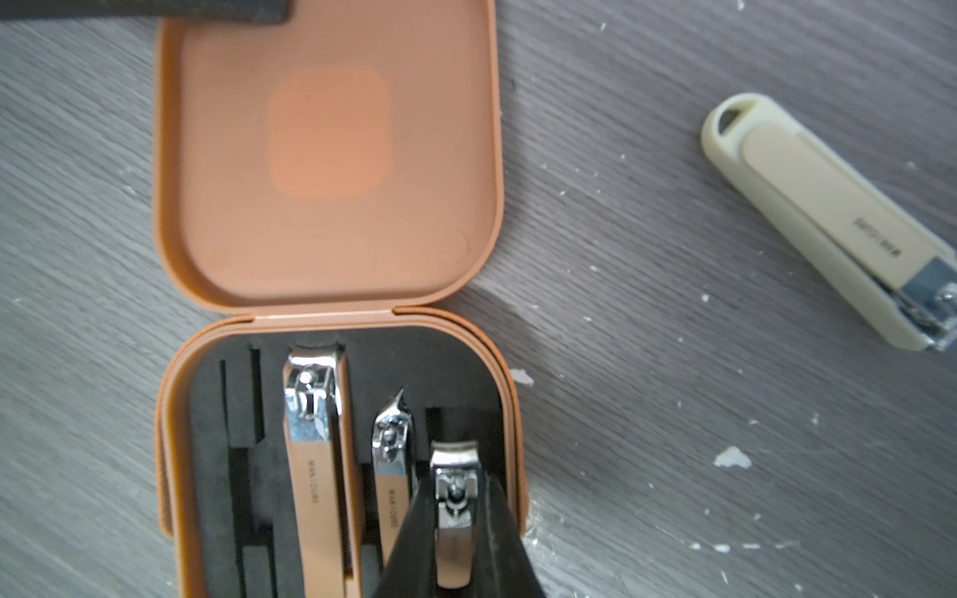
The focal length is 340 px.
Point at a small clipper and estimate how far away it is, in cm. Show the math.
Position in the image: (394, 455)
Endpoints: (374, 478), (415, 475)
Size in the image = sqrt((415 - 374)^2 + (478 - 475)^2) = 41 px
True size ≈ 1.2 cm
Distance = focal length * true size / size in the image = 340 * 1.2 / 41 = 10.0 cm
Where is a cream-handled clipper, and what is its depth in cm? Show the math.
Position in the image: (314, 370)
Endpoints: (290, 474), (348, 470)
Size in the image = sqrt((348 - 290)^2 + (474 - 470)^2) = 58 px
True size ≈ 1.7 cm
Distance = focal length * true size / size in the image = 340 * 1.7 / 58 = 10.0 cm
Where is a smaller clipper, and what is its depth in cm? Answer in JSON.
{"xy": [456, 466], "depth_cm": 8.7}
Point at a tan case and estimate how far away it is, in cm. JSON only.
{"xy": [330, 198], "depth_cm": 10.6}
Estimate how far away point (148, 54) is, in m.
0.11
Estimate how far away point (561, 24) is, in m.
0.10
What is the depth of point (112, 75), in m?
0.11
